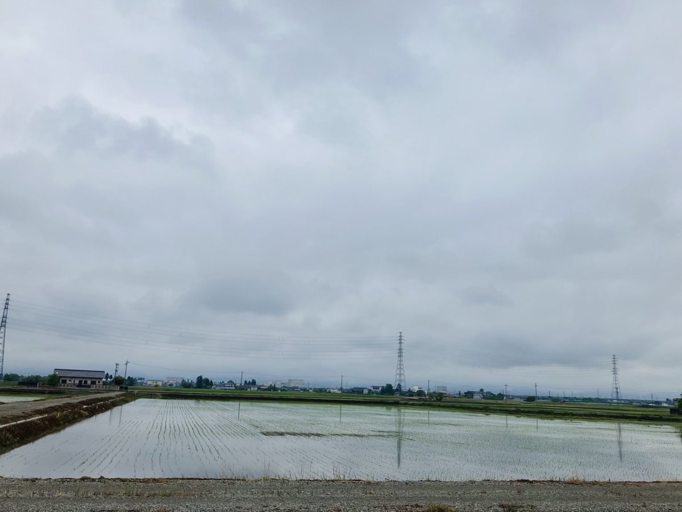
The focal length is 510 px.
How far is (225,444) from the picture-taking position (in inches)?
1106

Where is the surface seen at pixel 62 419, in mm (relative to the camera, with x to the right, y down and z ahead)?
(-19615, 11497, 35594)

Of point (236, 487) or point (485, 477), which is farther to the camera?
point (485, 477)

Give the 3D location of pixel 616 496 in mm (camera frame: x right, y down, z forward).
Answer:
(9102, 7921, 16688)

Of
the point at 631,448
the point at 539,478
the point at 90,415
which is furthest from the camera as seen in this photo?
the point at 90,415

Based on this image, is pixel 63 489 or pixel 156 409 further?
pixel 156 409

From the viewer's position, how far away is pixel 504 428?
48.5 meters

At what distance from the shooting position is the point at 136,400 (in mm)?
77188

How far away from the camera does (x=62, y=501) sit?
1294 centimetres

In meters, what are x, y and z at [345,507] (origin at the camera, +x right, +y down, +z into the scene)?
(0.13, 6.82, 13.74)

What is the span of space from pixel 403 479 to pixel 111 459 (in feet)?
40.9

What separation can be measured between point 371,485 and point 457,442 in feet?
61.3

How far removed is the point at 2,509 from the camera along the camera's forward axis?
12.1m

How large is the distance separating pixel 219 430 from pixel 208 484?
67.9 feet

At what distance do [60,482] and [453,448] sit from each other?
22.2m

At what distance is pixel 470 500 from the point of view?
15.1m

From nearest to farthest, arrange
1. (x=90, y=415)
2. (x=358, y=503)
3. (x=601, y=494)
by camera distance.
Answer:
(x=358, y=503)
(x=601, y=494)
(x=90, y=415)

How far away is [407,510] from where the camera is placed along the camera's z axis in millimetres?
13641

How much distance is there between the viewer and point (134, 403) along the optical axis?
67.4 m

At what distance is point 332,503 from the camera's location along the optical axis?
46.1 feet

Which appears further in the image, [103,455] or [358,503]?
[103,455]

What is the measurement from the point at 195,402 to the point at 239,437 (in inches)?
1915

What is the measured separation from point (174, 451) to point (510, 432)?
3044cm
